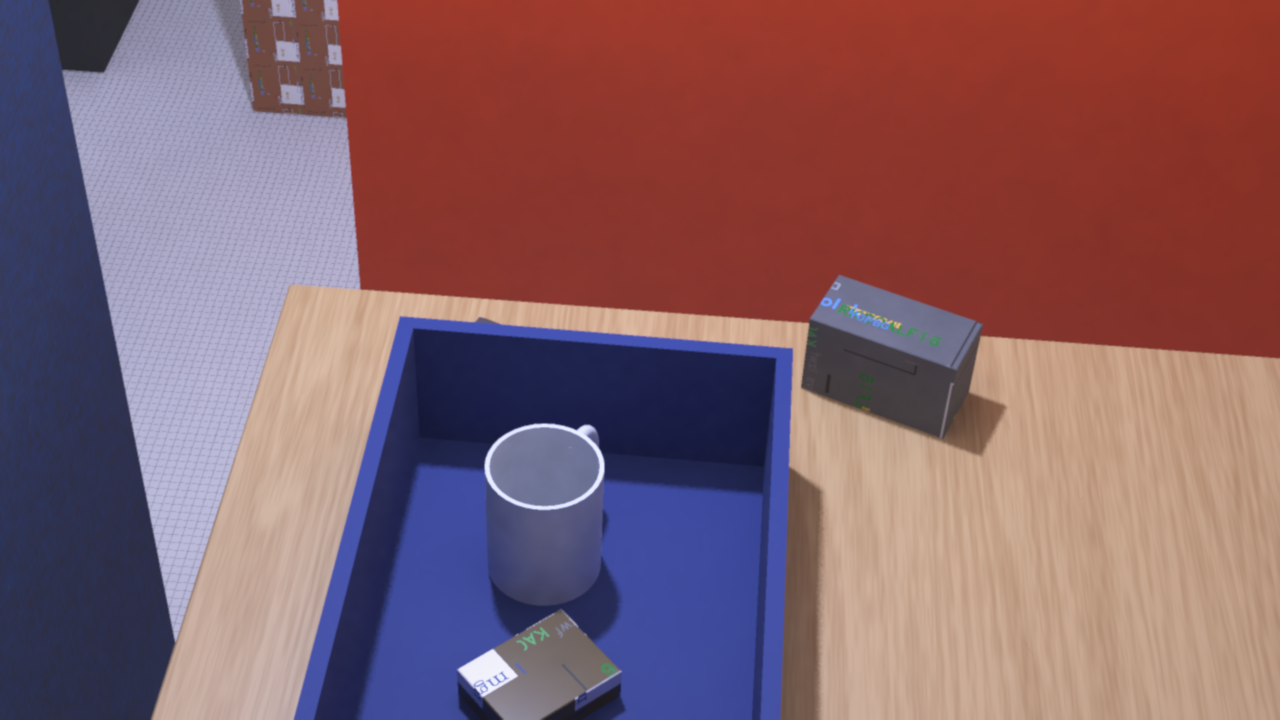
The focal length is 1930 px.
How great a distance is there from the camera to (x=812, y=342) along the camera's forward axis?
1.567m

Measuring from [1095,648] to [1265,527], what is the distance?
0.653ft

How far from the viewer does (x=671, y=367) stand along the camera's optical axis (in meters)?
1.469

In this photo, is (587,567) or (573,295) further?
(573,295)

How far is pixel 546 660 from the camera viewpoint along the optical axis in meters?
1.346

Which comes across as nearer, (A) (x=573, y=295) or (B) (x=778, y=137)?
(B) (x=778, y=137)

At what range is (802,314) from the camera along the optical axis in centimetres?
207.0

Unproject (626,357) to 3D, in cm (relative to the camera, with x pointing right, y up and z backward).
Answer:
(-1.0, 0.2, -146.5)

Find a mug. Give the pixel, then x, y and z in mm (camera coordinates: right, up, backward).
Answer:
(544, 537), at (-68, -126, -1369)

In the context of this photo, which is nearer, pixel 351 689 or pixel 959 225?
pixel 351 689

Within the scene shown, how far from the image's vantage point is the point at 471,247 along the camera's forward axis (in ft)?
6.692

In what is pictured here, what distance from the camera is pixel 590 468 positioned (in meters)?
1.414

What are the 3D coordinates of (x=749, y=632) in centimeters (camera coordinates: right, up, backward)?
(8.0, -19.8, -140.8)

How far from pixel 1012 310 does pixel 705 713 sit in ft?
2.726

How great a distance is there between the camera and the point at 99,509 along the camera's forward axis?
1.745 metres

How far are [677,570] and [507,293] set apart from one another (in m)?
0.692

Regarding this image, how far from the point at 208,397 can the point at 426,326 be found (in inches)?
43.67

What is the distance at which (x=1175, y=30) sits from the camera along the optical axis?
1802 mm
